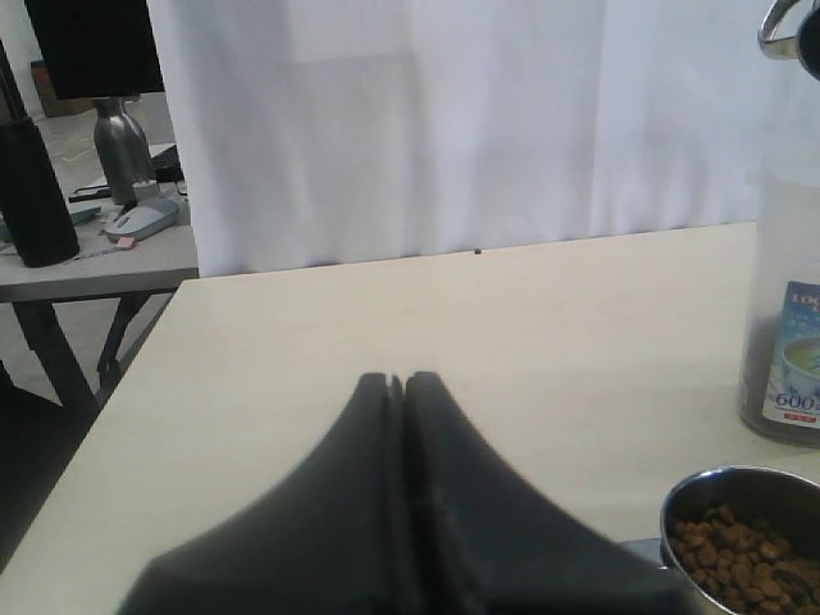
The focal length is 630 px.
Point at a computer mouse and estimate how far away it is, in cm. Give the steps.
Position in the image: (155, 214)
Opposite edges: (109, 237), (176, 204)
Size in the image = √((176 − 109)² + (237 − 204)²) = 75 px
Real size ≈ 11.4 cm
Depth = focal length × real size ÷ size in the image = 630 × 11.4 ÷ 75 = 95.8 cm
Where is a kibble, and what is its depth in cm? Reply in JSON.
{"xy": [747, 566], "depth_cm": 25.7}
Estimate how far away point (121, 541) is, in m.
0.376
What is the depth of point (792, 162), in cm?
35.9
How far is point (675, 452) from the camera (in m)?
0.396
